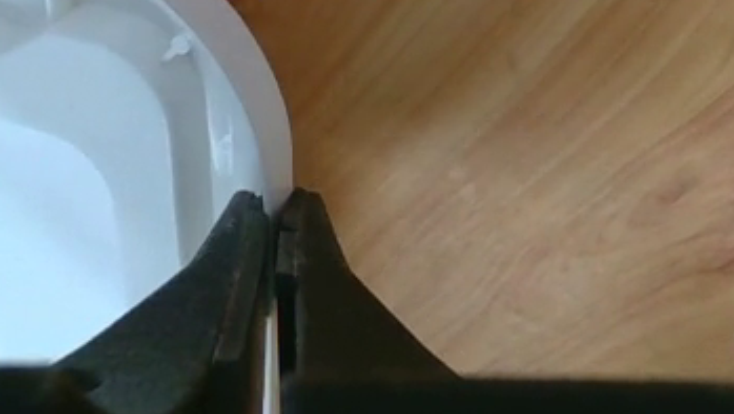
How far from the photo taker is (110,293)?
0.19 meters

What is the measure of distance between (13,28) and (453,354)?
0.10 meters

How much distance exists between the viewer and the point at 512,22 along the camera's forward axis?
0.442 ft

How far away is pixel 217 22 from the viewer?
139 millimetres

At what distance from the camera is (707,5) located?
0.406 feet

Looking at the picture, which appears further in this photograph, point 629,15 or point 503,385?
point 629,15

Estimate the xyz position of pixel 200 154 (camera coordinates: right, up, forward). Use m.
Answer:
(-0.028, 0.009, 0.151)

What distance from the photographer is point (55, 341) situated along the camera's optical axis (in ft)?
0.71

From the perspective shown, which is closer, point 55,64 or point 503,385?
point 503,385

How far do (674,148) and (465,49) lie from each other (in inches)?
1.35

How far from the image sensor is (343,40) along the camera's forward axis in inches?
5.76

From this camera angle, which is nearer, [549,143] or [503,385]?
[503,385]

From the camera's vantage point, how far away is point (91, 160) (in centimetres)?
16.2

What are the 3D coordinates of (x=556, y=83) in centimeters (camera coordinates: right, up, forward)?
(2.9, 1.9, 13.8)

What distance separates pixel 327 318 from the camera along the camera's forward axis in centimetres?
9.2

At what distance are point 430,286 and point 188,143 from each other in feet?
0.17

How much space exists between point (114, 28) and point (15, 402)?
0.389 ft

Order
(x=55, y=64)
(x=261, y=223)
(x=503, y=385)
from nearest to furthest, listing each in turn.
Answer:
(x=503, y=385)
(x=261, y=223)
(x=55, y=64)

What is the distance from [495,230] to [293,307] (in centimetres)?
6.7

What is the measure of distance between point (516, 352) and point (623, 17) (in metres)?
0.07

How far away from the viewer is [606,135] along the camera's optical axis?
14.0 centimetres

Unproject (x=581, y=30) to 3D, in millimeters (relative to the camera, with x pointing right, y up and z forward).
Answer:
(31, 26, 132)

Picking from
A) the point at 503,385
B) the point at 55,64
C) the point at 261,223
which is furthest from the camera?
the point at 55,64
